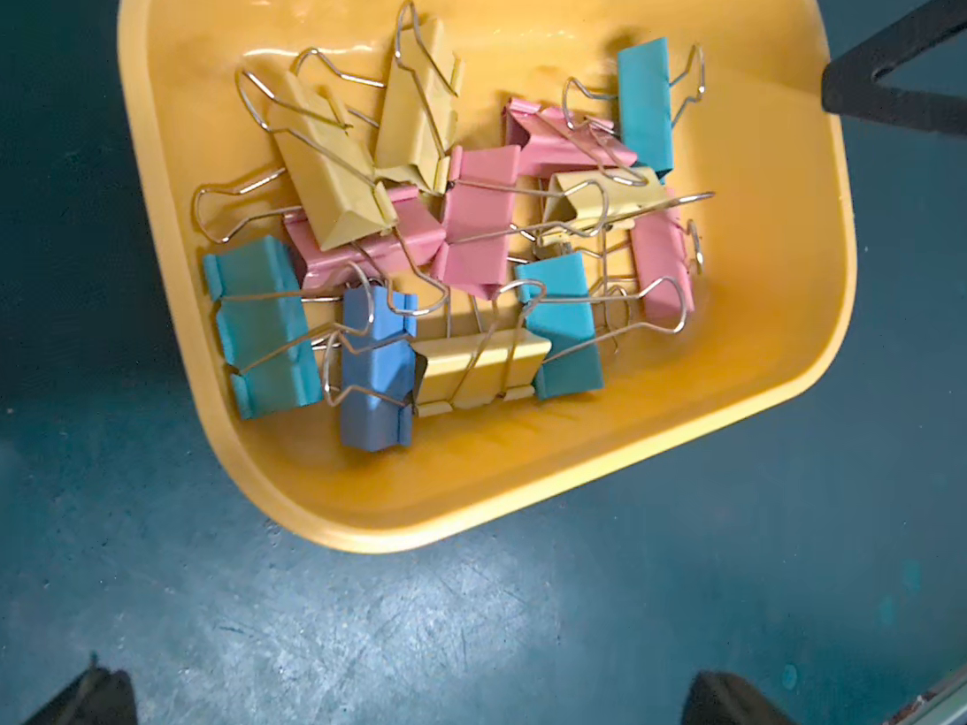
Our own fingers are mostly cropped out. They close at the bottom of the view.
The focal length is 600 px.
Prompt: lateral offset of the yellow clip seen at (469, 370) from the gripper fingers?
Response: right 0.021m

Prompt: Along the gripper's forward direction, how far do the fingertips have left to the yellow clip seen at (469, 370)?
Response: 0.125m

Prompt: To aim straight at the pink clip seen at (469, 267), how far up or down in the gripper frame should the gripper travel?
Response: up 0.021m

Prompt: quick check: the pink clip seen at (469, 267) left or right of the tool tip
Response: right

